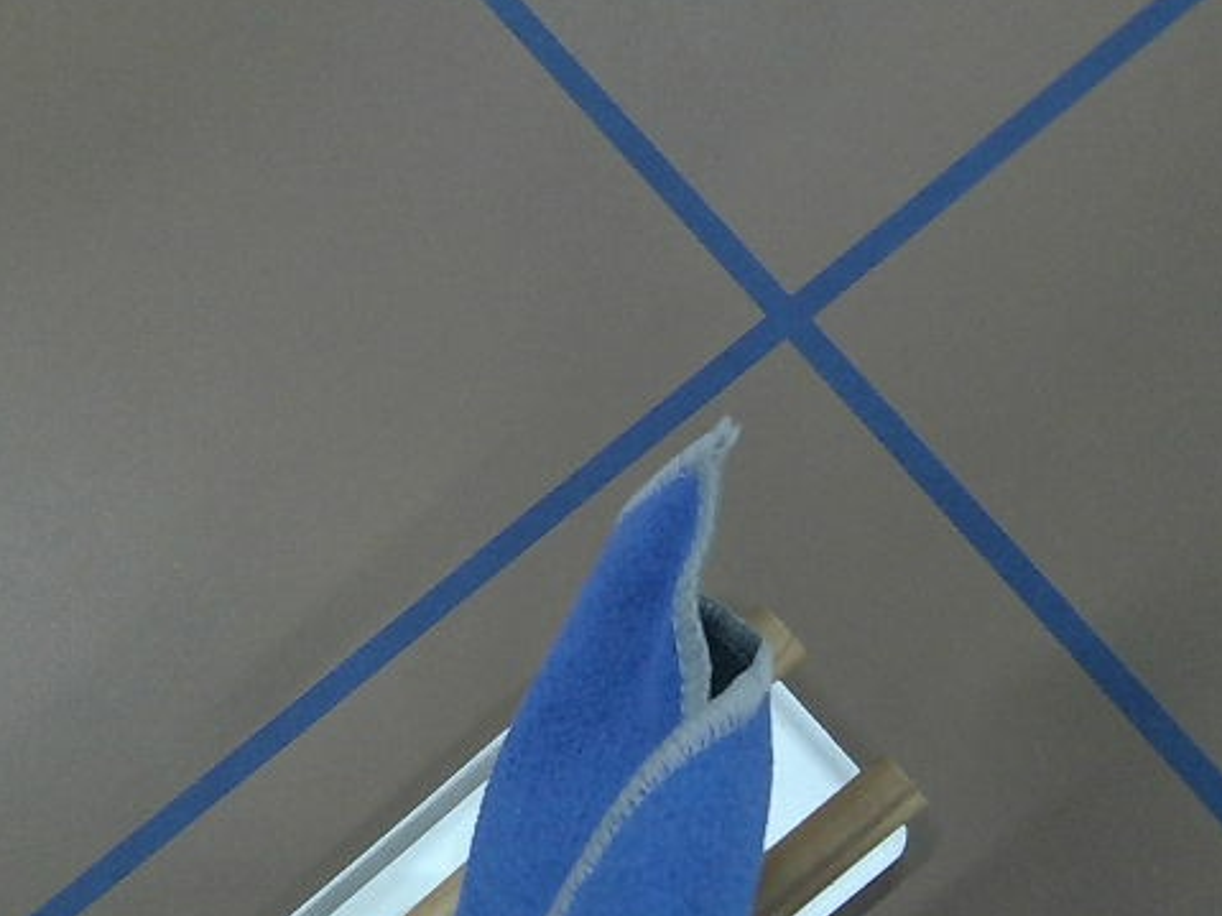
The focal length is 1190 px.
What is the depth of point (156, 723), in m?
0.402
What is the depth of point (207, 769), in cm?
39.8
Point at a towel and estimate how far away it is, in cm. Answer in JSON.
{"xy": [618, 843], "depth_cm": 17.4}
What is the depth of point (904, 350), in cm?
38.2
